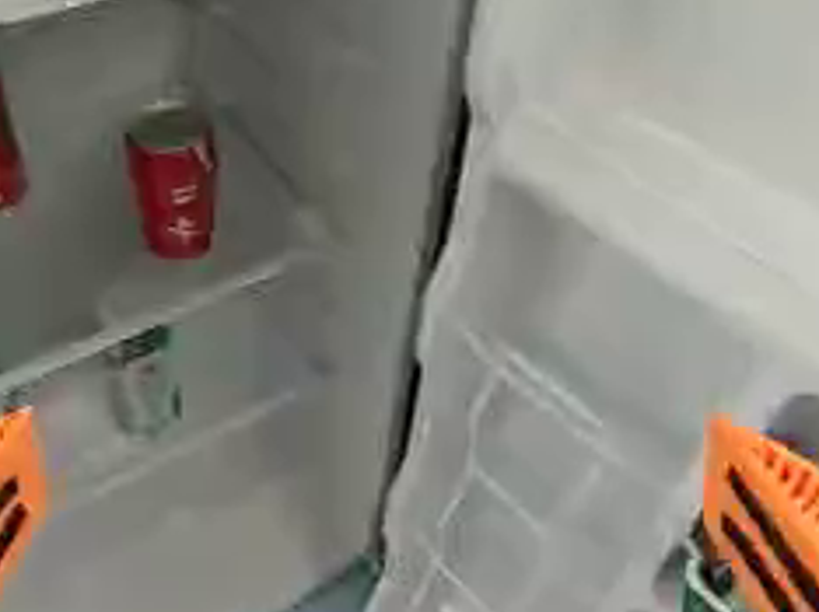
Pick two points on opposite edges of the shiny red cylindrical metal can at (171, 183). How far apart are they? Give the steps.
True span ~ 10.5 cm
Endpoints: (171, 106), (171, 257)
Span in pixels = 257 - 106 = 151 px
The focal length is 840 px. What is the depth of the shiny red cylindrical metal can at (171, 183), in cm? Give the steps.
Depth = focal length * true span / span in pixels = 840 * 10.5 / 151 = 58.4 cm
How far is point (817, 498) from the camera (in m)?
0.145
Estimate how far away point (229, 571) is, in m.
0.825
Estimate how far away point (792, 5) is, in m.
0.293
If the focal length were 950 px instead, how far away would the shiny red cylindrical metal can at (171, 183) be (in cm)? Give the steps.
Depth = focal length * true span / span in pixels = 950 * 10.5 / 151 = 66.1 cm
